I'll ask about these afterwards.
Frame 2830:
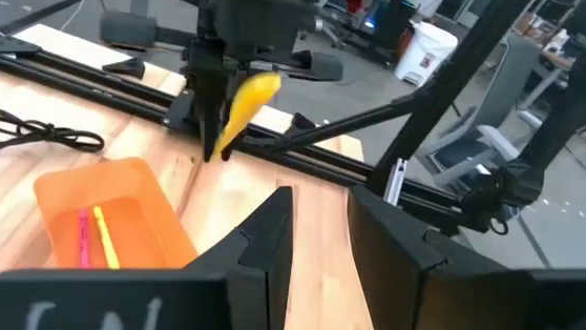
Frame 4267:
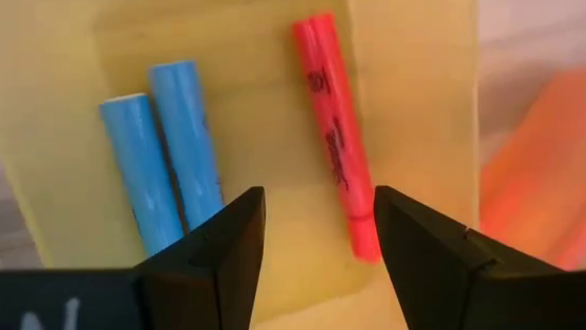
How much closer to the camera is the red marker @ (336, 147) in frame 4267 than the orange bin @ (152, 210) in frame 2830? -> 0.312 metres.
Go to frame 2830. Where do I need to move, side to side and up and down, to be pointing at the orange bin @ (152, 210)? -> 0.200 metres to the left; 0.186 metres down.
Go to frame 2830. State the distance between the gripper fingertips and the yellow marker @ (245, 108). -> ~0.169 metres.
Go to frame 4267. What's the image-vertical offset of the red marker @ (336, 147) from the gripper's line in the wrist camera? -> 0.003 metres up.
